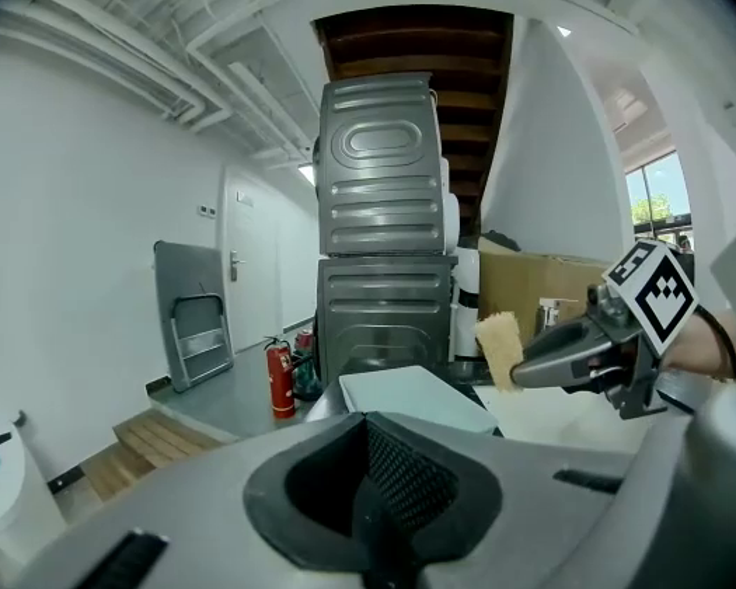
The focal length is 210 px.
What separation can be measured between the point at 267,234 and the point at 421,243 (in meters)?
2.530

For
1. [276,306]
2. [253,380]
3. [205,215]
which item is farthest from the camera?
[276,306]

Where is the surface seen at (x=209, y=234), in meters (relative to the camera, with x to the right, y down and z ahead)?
(-1.526, -0.604, 1.737)

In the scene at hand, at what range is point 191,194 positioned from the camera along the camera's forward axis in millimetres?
1478

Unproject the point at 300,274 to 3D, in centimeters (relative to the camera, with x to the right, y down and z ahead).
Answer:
(-116.0, -36.1, 355.9)

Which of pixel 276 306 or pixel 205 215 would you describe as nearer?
pixel 205 215

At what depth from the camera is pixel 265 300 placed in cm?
262.8

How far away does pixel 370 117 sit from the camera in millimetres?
739

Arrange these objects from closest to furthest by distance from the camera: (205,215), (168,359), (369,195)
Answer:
(369,195) → (168,359) → (205,215)

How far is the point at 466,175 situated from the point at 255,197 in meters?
2.430

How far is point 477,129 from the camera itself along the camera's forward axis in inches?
56.92

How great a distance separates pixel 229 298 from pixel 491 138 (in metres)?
2.891

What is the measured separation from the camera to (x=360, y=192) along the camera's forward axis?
76.6cm

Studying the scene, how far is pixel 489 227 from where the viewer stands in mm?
2126

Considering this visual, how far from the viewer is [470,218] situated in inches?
86.77

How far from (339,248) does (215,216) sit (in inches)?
72.15

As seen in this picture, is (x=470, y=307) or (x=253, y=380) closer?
(x=470, y=307)

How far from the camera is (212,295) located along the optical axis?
154.5 centimetres

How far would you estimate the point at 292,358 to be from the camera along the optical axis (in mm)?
1278

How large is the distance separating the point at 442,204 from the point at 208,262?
5.967 ft

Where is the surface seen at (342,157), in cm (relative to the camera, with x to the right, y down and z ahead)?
(-9.6, -54.5, 76.6)

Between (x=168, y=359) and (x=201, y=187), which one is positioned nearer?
(x=168, y=359)

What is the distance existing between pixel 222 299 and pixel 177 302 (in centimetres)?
45.5
